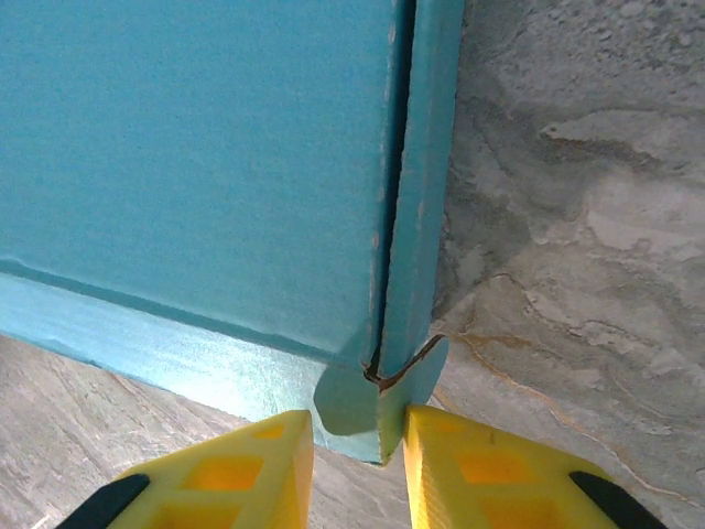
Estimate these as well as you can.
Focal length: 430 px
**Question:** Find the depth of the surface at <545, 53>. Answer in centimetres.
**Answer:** I'd estimate 8.4 cm.

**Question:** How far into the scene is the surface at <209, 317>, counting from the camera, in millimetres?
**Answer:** Roughly 93 mm.

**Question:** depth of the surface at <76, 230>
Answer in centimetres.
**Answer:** I'd say 10.4 cm.

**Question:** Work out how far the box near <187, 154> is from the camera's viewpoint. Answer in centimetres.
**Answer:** Roughly 8.8 cm.

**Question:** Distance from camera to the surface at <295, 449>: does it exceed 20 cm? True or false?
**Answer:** False

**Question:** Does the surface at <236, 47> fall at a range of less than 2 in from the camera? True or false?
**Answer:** False

